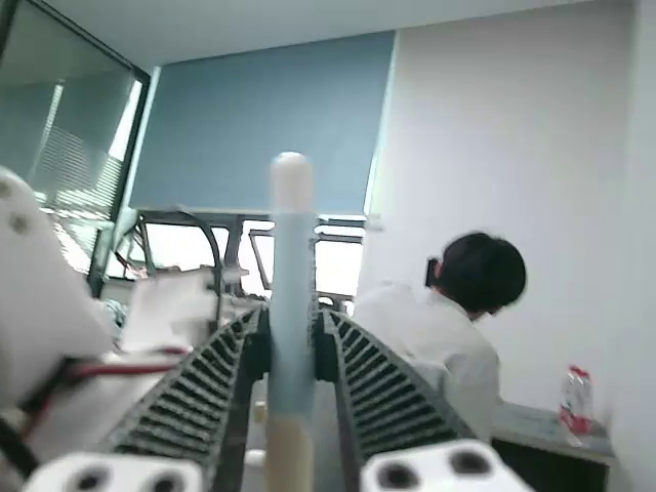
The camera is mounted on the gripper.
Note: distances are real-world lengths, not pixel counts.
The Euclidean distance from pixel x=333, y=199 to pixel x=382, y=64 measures 0.65 m.
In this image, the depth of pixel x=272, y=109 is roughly 2.36 m.
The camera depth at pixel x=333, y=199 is 2.09 m.
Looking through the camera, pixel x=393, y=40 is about 2.10 m away.
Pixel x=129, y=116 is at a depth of 2.90 m.
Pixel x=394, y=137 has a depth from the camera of 2.02 m.
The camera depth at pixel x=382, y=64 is 2.11 m.
